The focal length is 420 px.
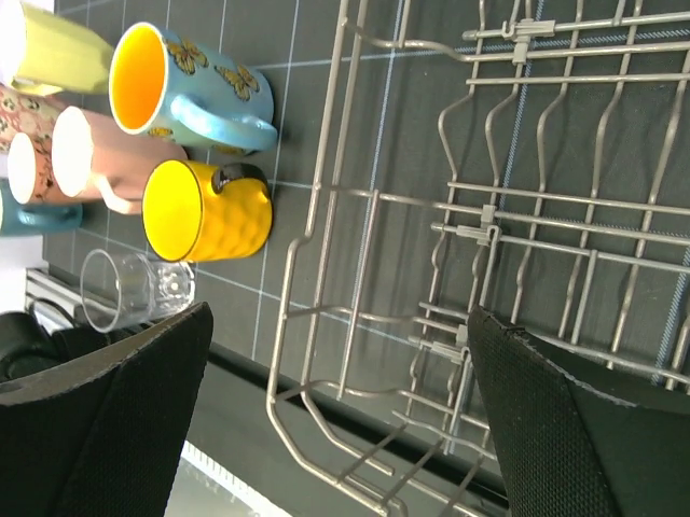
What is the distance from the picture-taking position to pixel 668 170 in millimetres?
225

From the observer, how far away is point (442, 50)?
27.5 centimetres

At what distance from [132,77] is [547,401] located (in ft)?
1.28

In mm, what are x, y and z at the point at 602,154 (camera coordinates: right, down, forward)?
(148, -60, 242)

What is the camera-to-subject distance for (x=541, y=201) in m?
0.26

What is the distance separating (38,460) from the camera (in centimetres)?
6.4

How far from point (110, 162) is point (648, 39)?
0.42m

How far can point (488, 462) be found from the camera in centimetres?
28.7

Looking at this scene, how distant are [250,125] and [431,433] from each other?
0.894ft

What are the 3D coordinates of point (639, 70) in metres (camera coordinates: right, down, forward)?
(0.161, -0.103, 0.230)

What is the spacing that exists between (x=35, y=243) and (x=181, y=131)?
60.4 cm

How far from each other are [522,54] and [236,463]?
0.44m

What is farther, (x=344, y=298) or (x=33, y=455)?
(x=344, y=298)

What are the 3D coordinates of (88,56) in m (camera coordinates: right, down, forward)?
(-0.315, -0.247, 0.510)

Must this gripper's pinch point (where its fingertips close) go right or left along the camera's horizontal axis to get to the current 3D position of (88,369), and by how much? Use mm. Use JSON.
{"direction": "left", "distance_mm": 49}

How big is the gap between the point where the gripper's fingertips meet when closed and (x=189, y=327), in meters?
0.05

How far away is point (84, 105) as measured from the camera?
0.61 meters

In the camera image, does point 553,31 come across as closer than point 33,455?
No

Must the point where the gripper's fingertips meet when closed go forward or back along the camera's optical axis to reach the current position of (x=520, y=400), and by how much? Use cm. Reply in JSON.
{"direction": "back", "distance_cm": 4.8}

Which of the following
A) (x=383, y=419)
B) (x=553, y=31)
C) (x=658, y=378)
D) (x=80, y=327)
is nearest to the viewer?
(x=658, y=378)

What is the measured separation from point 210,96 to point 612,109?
27.6cm

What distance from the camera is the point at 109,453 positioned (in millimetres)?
83

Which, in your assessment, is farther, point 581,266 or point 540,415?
point 581,266

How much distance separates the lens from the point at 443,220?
0.30 meters

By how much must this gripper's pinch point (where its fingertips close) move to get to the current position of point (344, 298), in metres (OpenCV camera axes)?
(0.001, 0.016, 0.207)

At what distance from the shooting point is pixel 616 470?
0.217ft

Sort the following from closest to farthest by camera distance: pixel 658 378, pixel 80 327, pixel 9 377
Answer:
pixel 658 378 < pixel 9 377 < pixel 80 327
